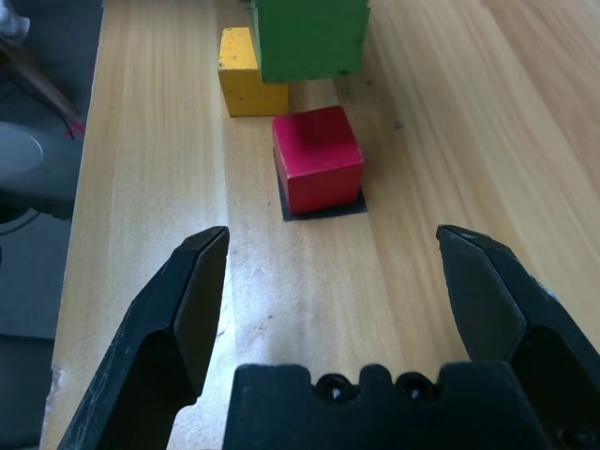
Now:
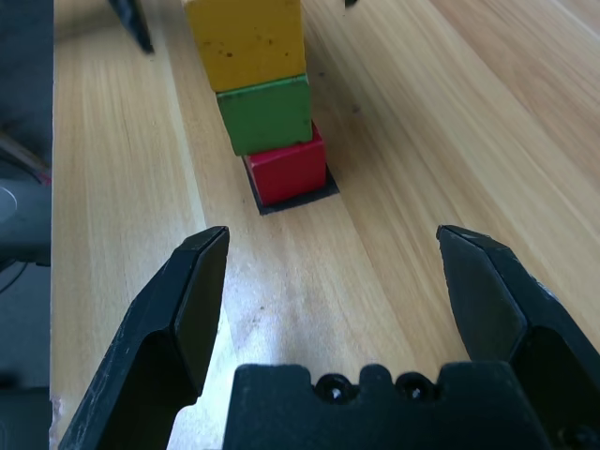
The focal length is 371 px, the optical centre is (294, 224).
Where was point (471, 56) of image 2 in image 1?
[528, 90]
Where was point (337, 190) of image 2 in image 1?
[366, 209]
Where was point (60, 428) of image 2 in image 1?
[58, 399]
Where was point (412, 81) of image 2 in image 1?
[461, 106]
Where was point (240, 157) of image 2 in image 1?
[272, 158]
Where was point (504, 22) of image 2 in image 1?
[571, 59]
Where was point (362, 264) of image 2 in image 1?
[377, 291]
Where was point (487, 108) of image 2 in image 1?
[535, 149]
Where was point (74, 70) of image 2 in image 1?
[121, 35]
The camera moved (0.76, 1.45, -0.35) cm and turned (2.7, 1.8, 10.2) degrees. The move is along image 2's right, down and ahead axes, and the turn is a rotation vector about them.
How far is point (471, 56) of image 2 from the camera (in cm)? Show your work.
In image 1: (528, 90)
Lens distortion: small
Corrected for the turn = (528, 90) rotated by (-2.7, -1.8, -10.2) degrees = (483, 75)
Parallax in y = 75 - 56 = 19 px
Pixels from centre = 75 - 224 = -149 px
Depth = (focal length × move down - pixels from centre × move ahead) / parallax = (371 × 1.45 - (-149) × (-0.35)) / 19 = (537.95 - 52.15) / 19 = 485.8 / 19 = 25.6 cm
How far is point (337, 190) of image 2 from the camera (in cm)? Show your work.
In image 1: (366, 209)
Lens distortion: small
Corrected for the turn = (366, 209) rotated by (-2.7, -1.8, -10.2) degrees = (352, 215)
Parallax in y = 215 - 190 = 25 px
Pixels from centre = 215 - 224 = -9 px
Depth = (focal length × move down - pixels from centre × move ahead) / parallax = (371 × 1.45 - (-9) × (-0.35)) / 25 = (537.95 - 3.15) / 25 = 534.8 / 25 = 21.4 cm
